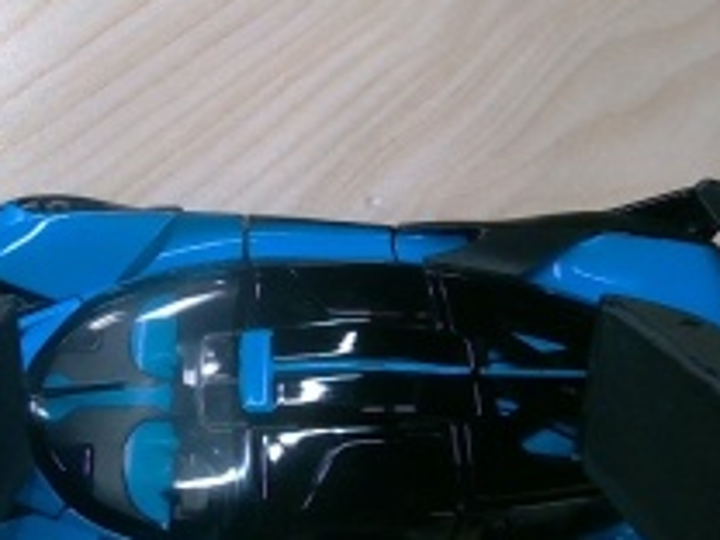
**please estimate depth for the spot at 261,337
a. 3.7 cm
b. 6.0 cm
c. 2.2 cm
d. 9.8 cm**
d

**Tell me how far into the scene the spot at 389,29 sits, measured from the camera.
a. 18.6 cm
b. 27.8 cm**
a

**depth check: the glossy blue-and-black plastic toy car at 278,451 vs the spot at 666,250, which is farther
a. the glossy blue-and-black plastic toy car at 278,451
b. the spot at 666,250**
b

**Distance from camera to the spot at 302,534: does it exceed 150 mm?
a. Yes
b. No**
b

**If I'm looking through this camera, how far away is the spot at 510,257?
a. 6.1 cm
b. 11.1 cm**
b

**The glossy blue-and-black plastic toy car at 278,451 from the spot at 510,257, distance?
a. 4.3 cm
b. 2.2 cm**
a

